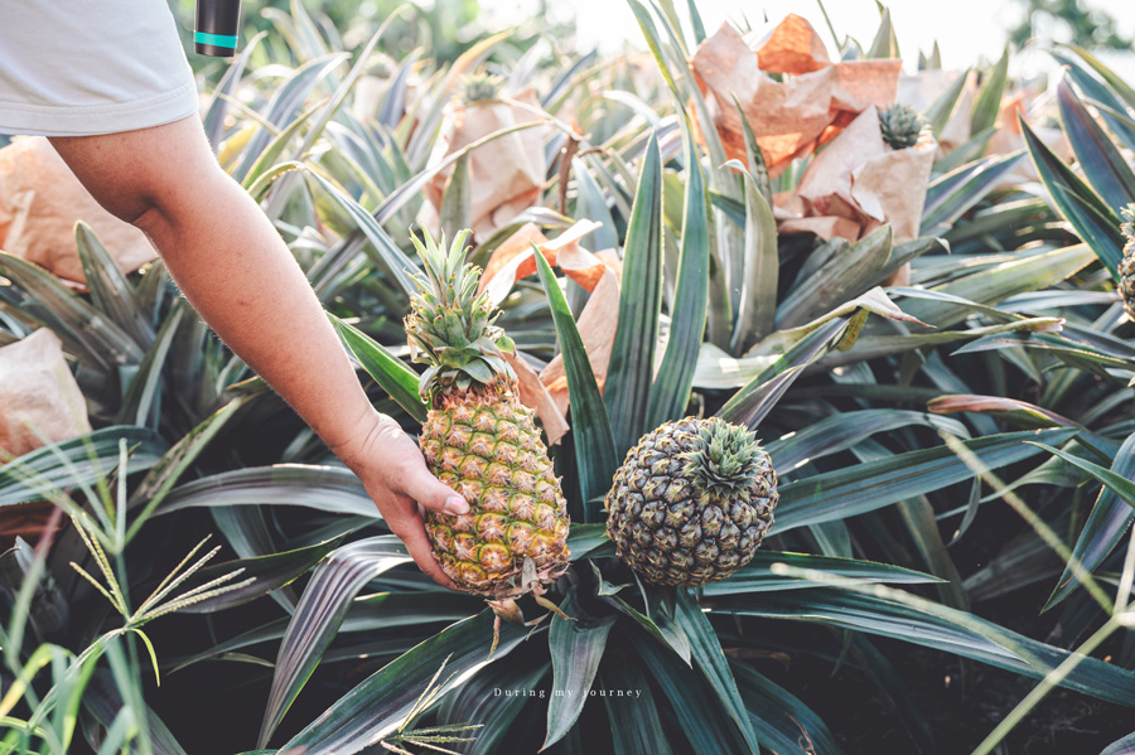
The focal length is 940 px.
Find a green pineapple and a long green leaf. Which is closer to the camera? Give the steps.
Green pineapple: pixel (691, 502), depth ≈ 61.3 cm
Long green leaf: pixel (638, 309), depth ≈ 77.3 cm
Depths: 61.3 < 77.3
Closer: green pineapple
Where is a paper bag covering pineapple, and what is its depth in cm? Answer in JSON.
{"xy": [788, 98], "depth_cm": 93.9}
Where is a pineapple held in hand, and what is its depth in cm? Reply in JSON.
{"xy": [481, 444], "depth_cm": 60.4}
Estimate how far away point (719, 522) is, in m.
0.608
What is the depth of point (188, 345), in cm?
92.0
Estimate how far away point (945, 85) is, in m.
1.216
